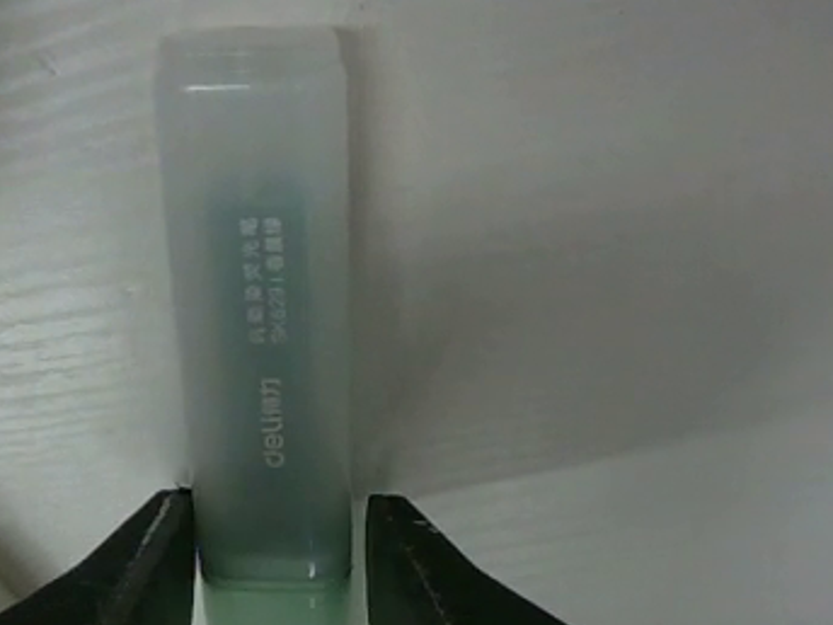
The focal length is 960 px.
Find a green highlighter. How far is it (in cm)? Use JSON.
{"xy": [250, 100], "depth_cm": 11.0}
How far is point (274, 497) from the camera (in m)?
0.14
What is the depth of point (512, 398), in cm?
14.5
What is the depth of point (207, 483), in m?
0.14
